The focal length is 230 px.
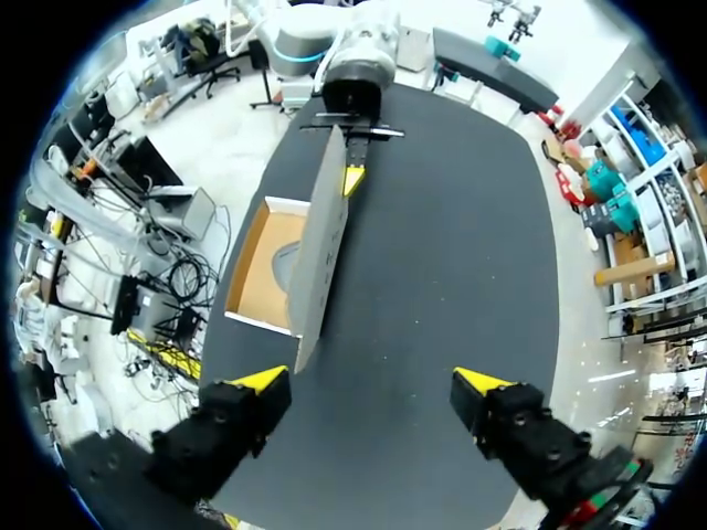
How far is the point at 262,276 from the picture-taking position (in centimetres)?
34.3

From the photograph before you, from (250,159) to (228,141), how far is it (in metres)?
0.368

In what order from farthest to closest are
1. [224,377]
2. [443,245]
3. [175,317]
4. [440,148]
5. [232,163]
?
[232,163], [175,317], [440,148], [443,245], [224,377]

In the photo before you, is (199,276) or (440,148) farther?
(199,276)

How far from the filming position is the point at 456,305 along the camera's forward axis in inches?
14.69

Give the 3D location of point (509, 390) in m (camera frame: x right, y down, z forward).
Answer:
(0.053, 0.040, 0.069)

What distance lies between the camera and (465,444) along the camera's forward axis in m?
0.317

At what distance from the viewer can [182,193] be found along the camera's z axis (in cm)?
78.9

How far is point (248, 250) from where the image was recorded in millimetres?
330

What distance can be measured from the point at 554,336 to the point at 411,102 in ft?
2.308

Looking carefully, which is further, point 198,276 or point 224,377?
point 198,276

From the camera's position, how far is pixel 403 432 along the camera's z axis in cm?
31.4

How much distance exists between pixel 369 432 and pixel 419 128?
64.6 centimetres

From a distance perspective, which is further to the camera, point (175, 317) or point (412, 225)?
point (175, 317)

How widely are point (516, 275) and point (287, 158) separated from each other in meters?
0.525

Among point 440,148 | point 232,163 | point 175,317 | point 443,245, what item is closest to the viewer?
point 443,245

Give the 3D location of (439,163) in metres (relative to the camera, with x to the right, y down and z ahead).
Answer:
(0.152, -0.262, 0.444)

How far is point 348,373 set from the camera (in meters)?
0.327

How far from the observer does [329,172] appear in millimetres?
188

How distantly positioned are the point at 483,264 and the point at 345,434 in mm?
382

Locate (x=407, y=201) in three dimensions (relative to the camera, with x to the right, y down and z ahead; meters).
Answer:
(0.070, -0.152, 0.408)

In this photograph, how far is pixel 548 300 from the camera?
1.328 ft

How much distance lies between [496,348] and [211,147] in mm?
2062
